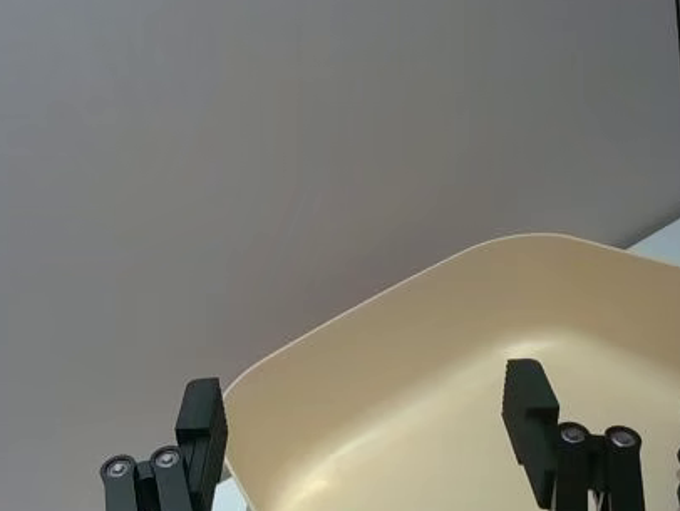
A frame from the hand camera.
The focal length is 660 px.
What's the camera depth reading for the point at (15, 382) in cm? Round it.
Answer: 34 centimeters
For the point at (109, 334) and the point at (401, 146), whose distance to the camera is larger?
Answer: the point at (401, 146)
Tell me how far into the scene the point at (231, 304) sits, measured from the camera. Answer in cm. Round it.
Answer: 39 centimeters
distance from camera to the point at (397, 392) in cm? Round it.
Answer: 41 centimeters
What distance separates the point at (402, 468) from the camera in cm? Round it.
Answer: 37 centimeters
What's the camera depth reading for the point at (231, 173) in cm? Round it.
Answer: 37 centimeters
